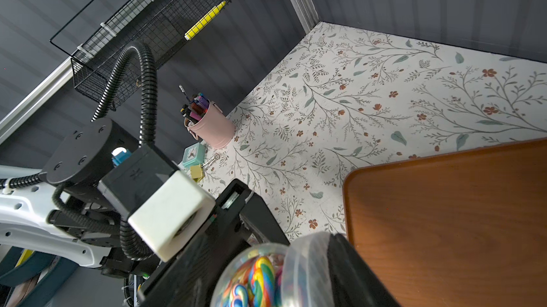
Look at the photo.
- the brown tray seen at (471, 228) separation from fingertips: 32.1 cm
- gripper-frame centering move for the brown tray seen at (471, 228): 25.2 cm to the right, 14.8 cm down
